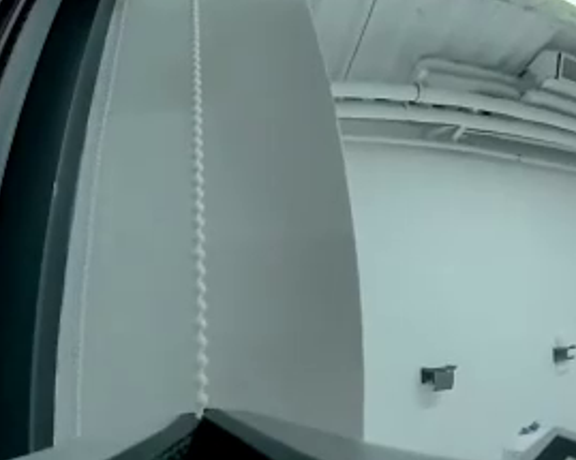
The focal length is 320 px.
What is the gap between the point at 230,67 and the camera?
0.30 metres

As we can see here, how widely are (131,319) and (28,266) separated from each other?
3.34 inches

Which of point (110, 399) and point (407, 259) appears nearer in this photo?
point (110, 399)

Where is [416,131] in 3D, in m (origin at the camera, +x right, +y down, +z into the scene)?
(0.843, -0.631, 2.130)

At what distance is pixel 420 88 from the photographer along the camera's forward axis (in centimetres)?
171.7

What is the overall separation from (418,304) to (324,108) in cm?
179.8

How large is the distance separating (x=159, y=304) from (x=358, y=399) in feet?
0.52

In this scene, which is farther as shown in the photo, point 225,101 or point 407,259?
point 407,259

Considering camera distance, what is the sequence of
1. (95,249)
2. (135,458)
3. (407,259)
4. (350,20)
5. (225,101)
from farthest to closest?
(407,259) → (350,20) → (225,101) → (95,249) → (135,458)

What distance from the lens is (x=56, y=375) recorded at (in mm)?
177

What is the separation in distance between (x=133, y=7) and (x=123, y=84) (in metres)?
0.13

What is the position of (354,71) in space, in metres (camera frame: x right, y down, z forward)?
(0.442, -0.972, 1.994)

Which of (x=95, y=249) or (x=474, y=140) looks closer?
(x=95, y=249)

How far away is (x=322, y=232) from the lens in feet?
0.83

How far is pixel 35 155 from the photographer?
0.20m

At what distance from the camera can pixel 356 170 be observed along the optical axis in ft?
6.77

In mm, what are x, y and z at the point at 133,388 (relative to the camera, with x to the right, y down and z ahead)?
(-102, 112, 190)

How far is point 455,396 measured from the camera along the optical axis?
1.72 metres

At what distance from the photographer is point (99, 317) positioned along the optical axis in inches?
7.92

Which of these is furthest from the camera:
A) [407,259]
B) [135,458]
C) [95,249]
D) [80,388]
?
[407,259]

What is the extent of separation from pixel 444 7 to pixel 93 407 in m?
2.16

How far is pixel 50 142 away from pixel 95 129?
0.174 feet

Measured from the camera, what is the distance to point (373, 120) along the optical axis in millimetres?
2018
